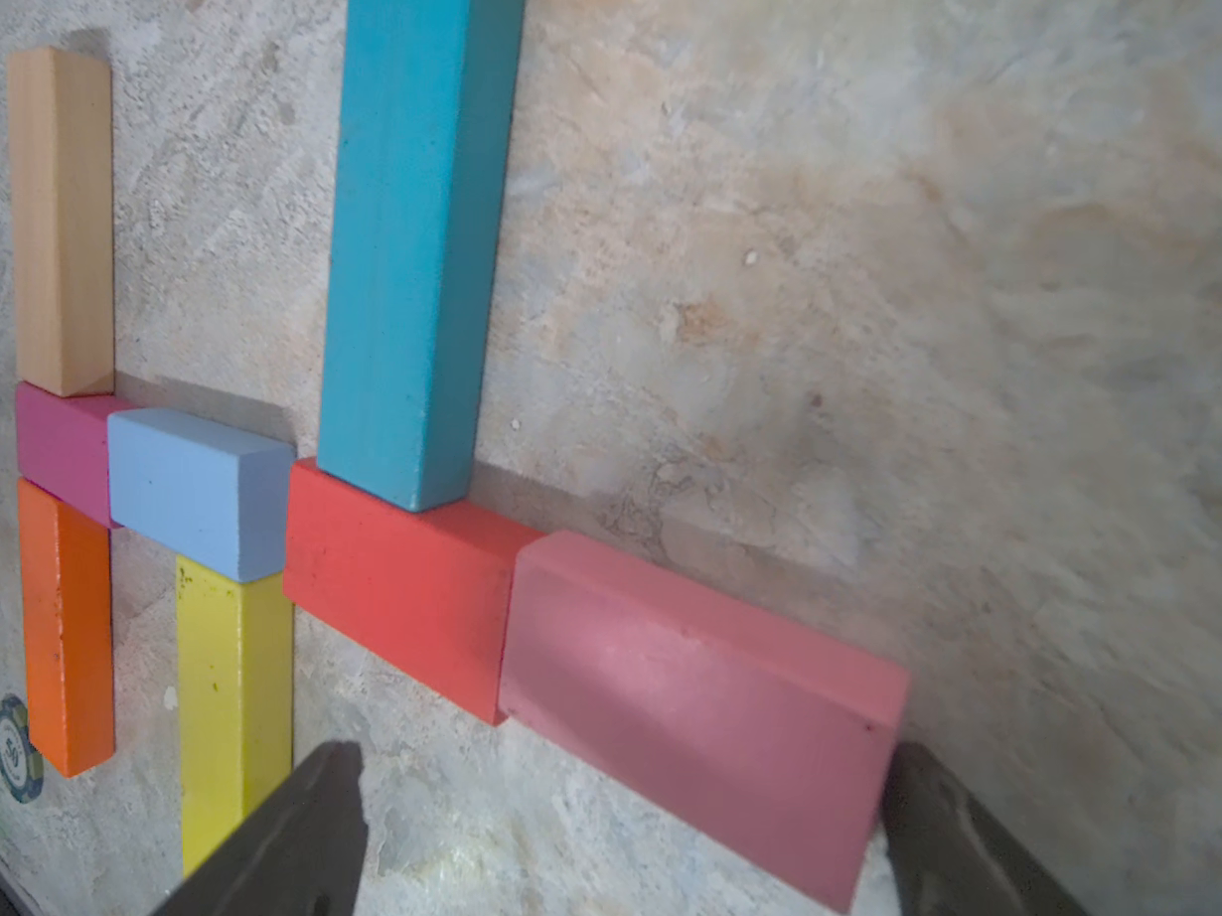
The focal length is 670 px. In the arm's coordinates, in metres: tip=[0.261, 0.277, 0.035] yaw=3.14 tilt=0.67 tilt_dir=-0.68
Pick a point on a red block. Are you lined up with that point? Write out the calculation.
Red block: pixel (403, 584)
Spot straight below the gripper: (644, 743)
Offset right in the image ≈ -0.051 m
Offset up in the image ≈ 0.014 m
Image right, in the arm's axes = (cos(yaw), sin(yaw)) = (cos(3.14), sin(3.14)) = (-1.000, 0.002)
Image up, in the arm's axes = (-sin(yaw), cos(yaw)) = (-0.002, -1.000)
Move = offset right × image right + offset up × image up = -0.051 × (-1.000, 0.002) + 0.014 × (-0.002, -1.000) = (0.051, -0.014) m
Target = tip + move = (0.261, 0.277) + (0.051, -0.014) = (0.312, 0.263) m
Distance to move = √(0.051² + (-0.014)²) = 0.053 m
Lined up (within 0.02 m)? 0.053 ≥ 0.02, so no
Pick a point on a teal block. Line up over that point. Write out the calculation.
Teal block: pixel (418, 221)
Spot straight below the gripper: (644, 743)
Offset right in the image ≈ -0.044 m
Offset up in the image ≈ 0.076 m
Image right, in the arm's axes = (cos(yaw), sin(yaw)) = (cos(3.14), sin(3.14)) = (-1.000, 0.002)
Image up, in the arm's axes = (-sin(yaw), cos(yaw)) = (-0.002, -1.000)
Move = offset right × image right + offset up × image up = -0.044 × (-1.000, 0.002) + 0.076 × (-0.002, -1.000) = (0.044, -0.076) m
Target = tip + move = (0.261, 0.277) + (0.044, -0.076) = (0.305, 0.201) m
Distance to move = √(0.044² + (-0.076)²) = 0.088 m
Already lined up (within 0.02 m)? 0.088 ≥ 0.02, so no
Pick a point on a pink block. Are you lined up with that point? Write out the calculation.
Pink block: pixel (695, 716)
Spot straight below the gripper: (644, 743)
Offset right in the image ≈ 0.008 m
Offset up in the image ≈ 0.006 m
Image right, in the arm's axes = (cos(yaw), sin(yaw)) = (cos(3.14), sin(3.14)) = (-1.000, 0.002)
Image up, in the arm's axes = (-sin(yaw), cos(yaw)) = (-0.002, -1.000)
Move = offset right × image right + offset up × image up = 0.008 × (-1.000, 0.002) + 0.006 × (-0.002, -1.000) = (-0.008, -0.006) m
Target = tip + move = (0.261, 0.277) + (-0.008, -0.006) = (0.253, 0.271) m
Distance to move = √((-0.008)² + (-0.006)²) = 0.010 m
Lined up (within 0.02 m)? 0.010 < 0.02, so yes
